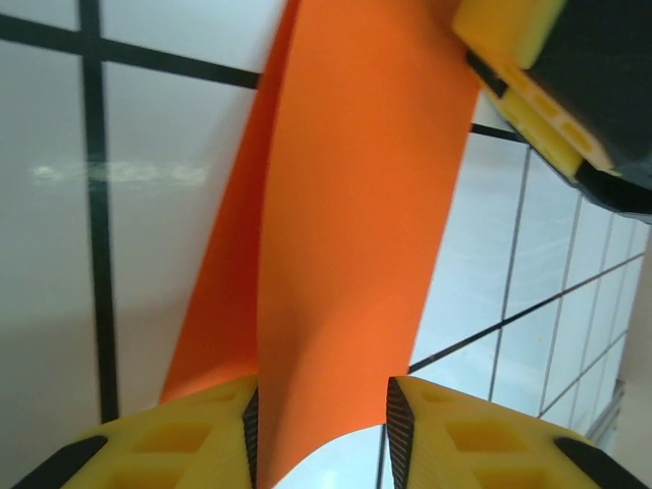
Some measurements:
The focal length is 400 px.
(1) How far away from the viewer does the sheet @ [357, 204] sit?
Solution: 5.0 in
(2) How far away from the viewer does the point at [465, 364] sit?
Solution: 8.0 in
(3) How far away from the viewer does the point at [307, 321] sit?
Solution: 4.8 in
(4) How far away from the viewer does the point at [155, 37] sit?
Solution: 3.1 in
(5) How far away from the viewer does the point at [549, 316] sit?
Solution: 11.1 in
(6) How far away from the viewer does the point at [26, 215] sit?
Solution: 2.8 in
